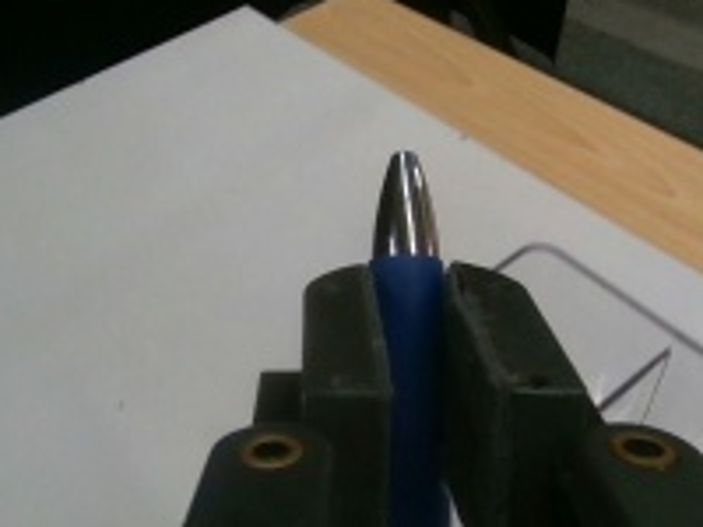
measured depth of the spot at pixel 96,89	45.4 cm
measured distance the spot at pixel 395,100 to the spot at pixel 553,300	16.3 cm
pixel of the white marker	not in the image
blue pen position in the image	405,303
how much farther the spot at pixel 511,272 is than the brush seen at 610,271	not visible
